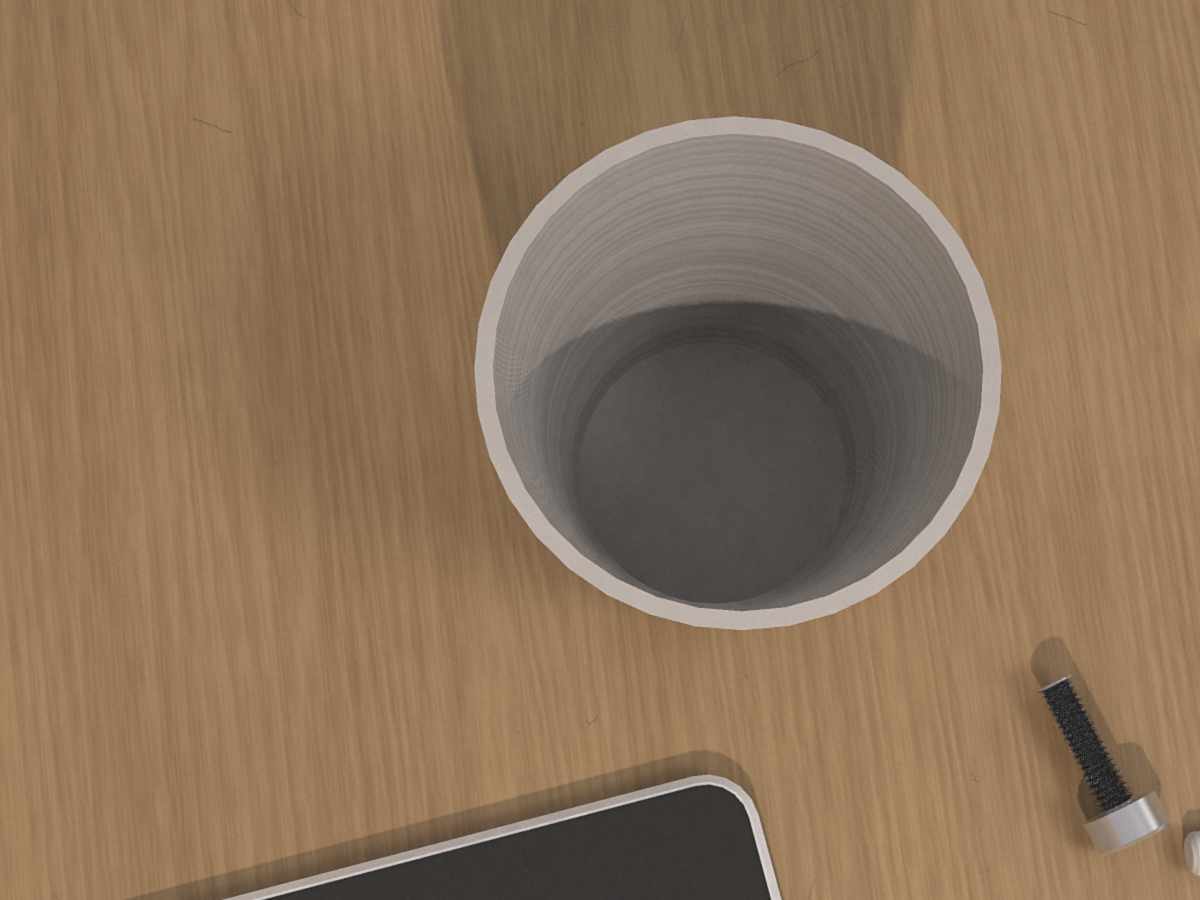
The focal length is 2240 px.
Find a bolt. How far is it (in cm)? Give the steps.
Pixel: (1117, 803)
Endpoints: (1054, 682), (1137, 842)
Size in pixels = sqrt((1137 - 1054)^2 + (842 - 682)^2) = 180 px
Actual size: about 3.4 cm
Depth = focal length * actual size / size in pixels = 2240 * 3.4 / 180 = 42.3 cm
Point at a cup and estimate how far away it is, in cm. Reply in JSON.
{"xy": [738, 373], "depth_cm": 45.7}
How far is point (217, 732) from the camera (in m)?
0.45
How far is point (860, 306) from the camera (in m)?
0.41
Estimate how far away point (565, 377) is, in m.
0.42
